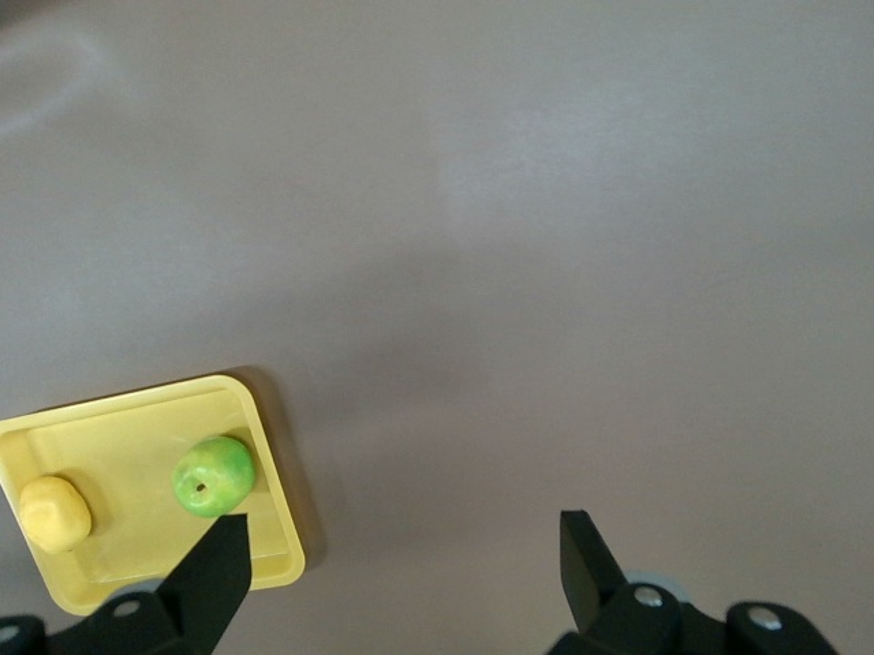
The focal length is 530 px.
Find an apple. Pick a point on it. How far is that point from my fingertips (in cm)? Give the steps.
Where the fingertips would meet: pixel (405, 521), depth ≈ 16.4 cm
Apple: pixel (213, 476), depth ≈ 54.6 cm
Ahead = object depth - fingertip depth = 54.6 - 16.4 = 38.2 cm
Right of the fingertips ≈ -22.5 cm
Down from the fingertips ≈ 9.3 cm
Straight-line distance = √(ahead² + right² + down²) = √(38.2² + (-22.5)² + 9.3²) = 45.3 cm
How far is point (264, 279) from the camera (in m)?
0.563
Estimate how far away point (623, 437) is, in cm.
56.6
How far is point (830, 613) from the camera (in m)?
0.591
